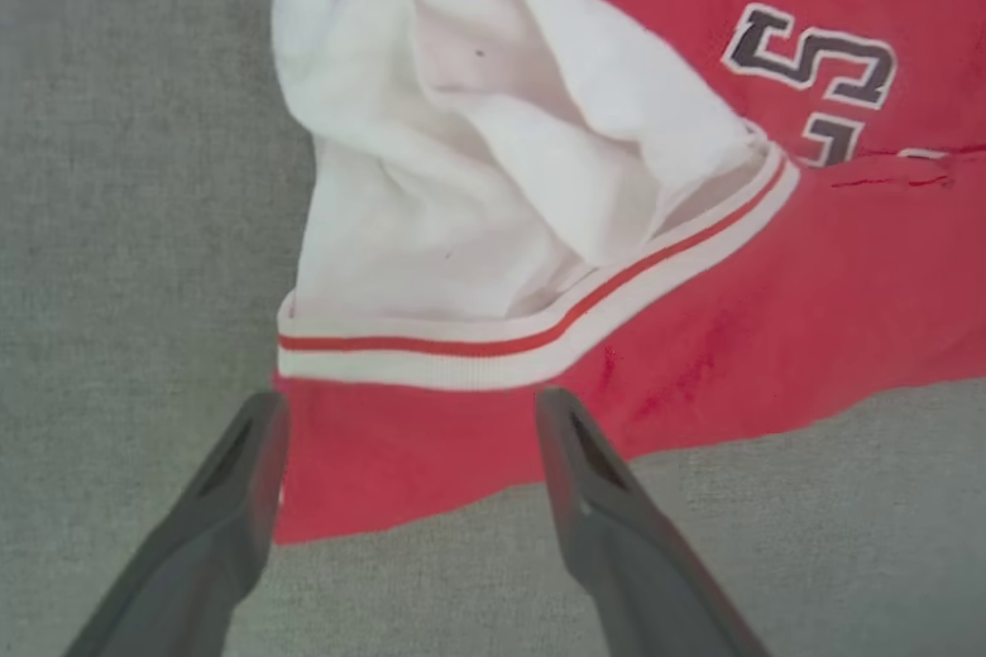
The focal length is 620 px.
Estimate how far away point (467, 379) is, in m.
0.144
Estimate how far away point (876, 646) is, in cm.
24.1
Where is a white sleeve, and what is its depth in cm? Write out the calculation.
Location: (473, 120)
Edge pixels: (304, 127), (727, 106)
Span in pixels = √((727 - 304)² + (127 - 106)²) = 424 px
Physical span ≈ 10.3 cm
Depth = focal length · physical span / span in pixels = 620 · 10.3 / 424 = 15.1 cm
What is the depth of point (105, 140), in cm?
15.7
